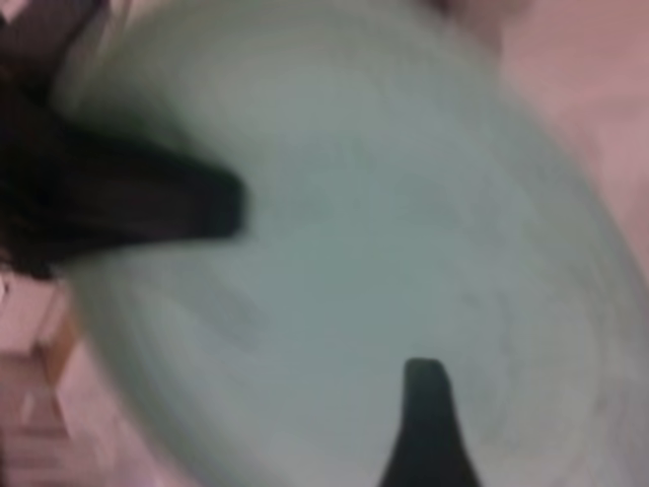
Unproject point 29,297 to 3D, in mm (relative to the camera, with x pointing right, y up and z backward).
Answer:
(-333, -57, -716)

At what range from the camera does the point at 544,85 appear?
32.2cm

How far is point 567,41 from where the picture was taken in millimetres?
316

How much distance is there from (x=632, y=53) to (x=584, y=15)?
1.43 inches

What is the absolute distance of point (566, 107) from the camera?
31.0cm

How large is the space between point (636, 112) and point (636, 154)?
0.066 ft

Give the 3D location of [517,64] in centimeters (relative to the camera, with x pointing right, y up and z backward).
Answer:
(10.7, 10.0, -33.7)

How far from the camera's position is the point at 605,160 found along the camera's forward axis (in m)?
0.291

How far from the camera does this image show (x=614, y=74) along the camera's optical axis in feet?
0.963

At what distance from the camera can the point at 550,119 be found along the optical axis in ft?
1.038

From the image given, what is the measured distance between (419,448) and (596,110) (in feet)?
0.843

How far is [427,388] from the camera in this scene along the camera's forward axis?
11.0 cm

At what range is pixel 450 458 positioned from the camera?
0.089 m

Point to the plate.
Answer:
(406,233)
